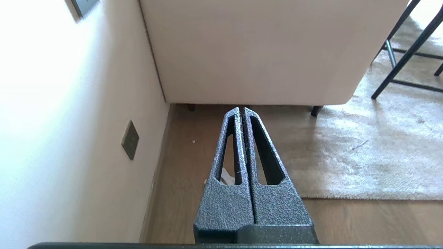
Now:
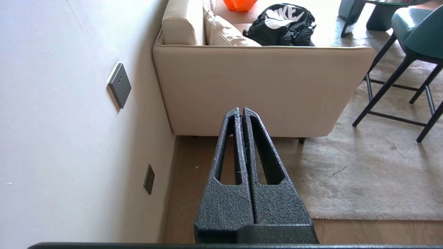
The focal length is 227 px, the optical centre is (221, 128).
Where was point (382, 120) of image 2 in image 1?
[405, 93]
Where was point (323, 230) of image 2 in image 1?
[345, 211]
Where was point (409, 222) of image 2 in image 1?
out of view
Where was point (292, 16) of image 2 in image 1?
out of view
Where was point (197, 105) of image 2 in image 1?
[193, 60]
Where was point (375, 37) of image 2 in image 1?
hidden
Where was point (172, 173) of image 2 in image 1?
[164, 145]
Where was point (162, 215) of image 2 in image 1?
[151, 192]
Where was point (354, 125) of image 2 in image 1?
[373, 97]
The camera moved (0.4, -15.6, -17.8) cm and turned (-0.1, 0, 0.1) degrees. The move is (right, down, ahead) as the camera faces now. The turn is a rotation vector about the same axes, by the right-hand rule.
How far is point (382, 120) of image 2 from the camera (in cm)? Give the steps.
Match in image 1: (405, 93)
Lens distortion: small
Corrected for the turn = (405, 93) rotated by (0.1, 0, -0.1) degrees = (405, 92)
Disparity in y = 92 − 120 = -28 px
Pixels from centre = 92 − 128 = -36 px
Depth = (focal length × move down − pixels from centre × move ahead) ÷ disparity = (227 × (-15.6) − (-36) × (-17.8)) ÷ (-28) = (-3541.2 − 640.8) ÷ (-28) = -4182 ÷ (-28) = 149.4 cm
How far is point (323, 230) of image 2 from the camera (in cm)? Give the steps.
Match in image 1: (345, 211)
Lens distortion: small
Corrected for the turn = (345, 211) rotated by (0.1, 0, -0.1) degrees = (345, 210)
Disparity in x = 345 − 323 = 22 px
Pixels from centre = 345 − 221 = 124 px
Depth = (focal length × move right − pixels from centre × move ahead) ÷ disparity = (227 × 0.4 − 124 × (-17.8)) ÷ 22 = (90.8 − (-2207.2)) ÷ 22 = 2298 ÷ 22 = 104.5 cm
